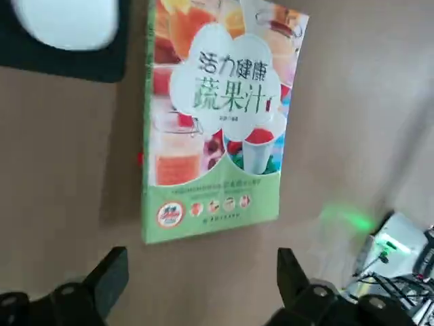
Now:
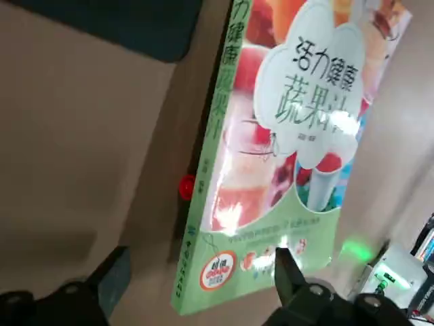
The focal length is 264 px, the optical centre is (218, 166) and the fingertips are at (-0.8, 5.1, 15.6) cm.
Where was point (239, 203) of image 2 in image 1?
[176, 166]
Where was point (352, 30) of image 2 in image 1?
[252, 37]
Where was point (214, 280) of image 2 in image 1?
[169, 221]
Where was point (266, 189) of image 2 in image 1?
[199, 157]
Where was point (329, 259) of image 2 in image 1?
[277, 213]
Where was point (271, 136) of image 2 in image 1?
[194, 120]
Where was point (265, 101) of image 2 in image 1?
[181, 97]
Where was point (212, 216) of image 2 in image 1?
[155, 175]
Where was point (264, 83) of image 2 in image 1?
[177, 86]
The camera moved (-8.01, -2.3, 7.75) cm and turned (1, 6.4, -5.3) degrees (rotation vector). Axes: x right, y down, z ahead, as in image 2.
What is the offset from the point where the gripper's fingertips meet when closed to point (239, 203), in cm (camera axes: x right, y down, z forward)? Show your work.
In image 1: (176, 166)
Lens distortion: small
Without the rotation = (176, 166) rotated by (-1, -6.4, 5.3) degrees = (145, 165)
Disparity in x = 145 − 239 = -94 px
Pixels from centre = 145 − 218 = -73 px
Depth = (focal length × move right − pixels from centre × move ahead) ÷ disparity = (264 × (-8.01) − (-73) × 7.75) ÷ (-94) = (-2114.64 − (-565.75)) ÷ (-94) = -1548.89 ÷ (-94) = 16.5 cm
Right of the camera = (x − centre x) × depth ÷ focal length = (239 − 218) × 16.5 ÷ 264 = 1.3 cm
Down from the camera = (y − centre y) × depth ÷ focal length = (203 − 166) × 16.5 ÷ 264 = 2.3 cm
From the fingertips = (right, down, depth) − fingertips = (1.3, 2.3, 16.5) − (-0.8, 5.1, 15.6) = (2.1, -2.8, 0.9) cm
If I closed now, would that point be between the fingertips? no
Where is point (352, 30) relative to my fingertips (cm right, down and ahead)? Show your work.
In image 1: (252, 37)
Lens distortion: small
Without the rotation = (252, 37) rotated by (-1, -6.4, 5.3) degrees = (234, 46)
Disparity in x = 234 − 352 = -118 px
Pixels from centre = 234 − 218 = 16 px
Depth = (focal length × move right − pixels from centre × move ahead) ÷ disparity = (264 × (-8.01) − 16 × 7.75) ÷ (-118) = (-2114.64 − 124) ÷ (-118) = -2238.64 ÷ (-118) = 19.0 cm
Right of the camera ≈ 9.9 cm
Down from the camera ≈ -10.0 cm
From the fingertips = (right, down, depth) − fingertips = (9.9, -10.0, 19.0) − (-0.8, 5.1, 15.6) = (10.7, -15.1, 3.4) cm
If I closed now, would that point be between the fingertips? no
